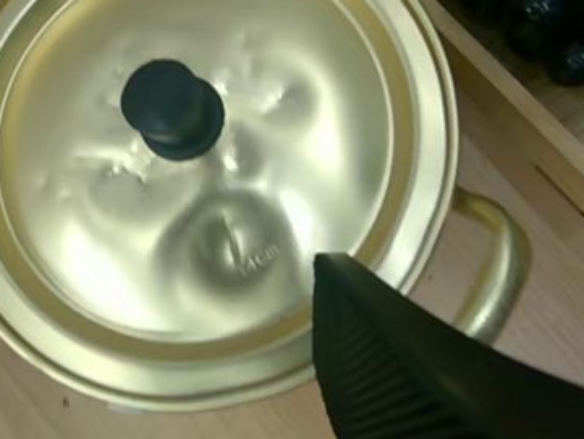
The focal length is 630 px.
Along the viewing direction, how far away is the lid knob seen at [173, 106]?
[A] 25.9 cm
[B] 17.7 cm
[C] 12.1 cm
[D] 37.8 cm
[B]
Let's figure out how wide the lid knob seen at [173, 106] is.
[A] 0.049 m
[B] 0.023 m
[B]
